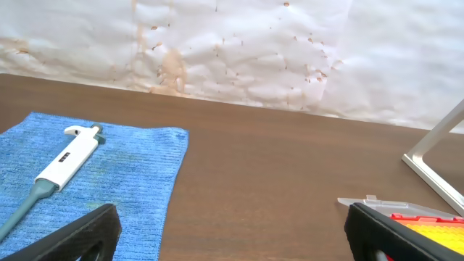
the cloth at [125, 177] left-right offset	left by 15.9 centimeters
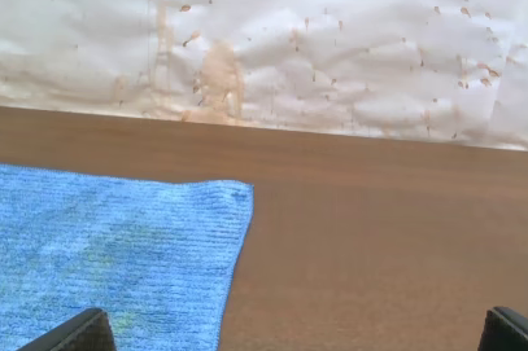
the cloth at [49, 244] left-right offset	left by 22.2 centimeters
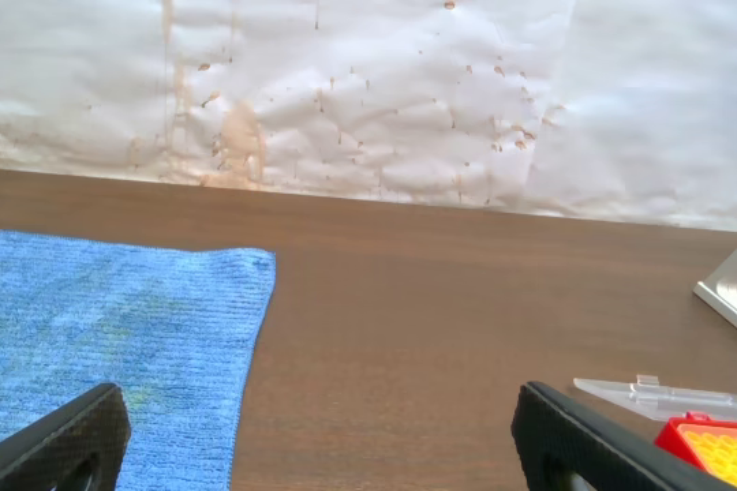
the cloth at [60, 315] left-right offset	left by 22.1 centimeters
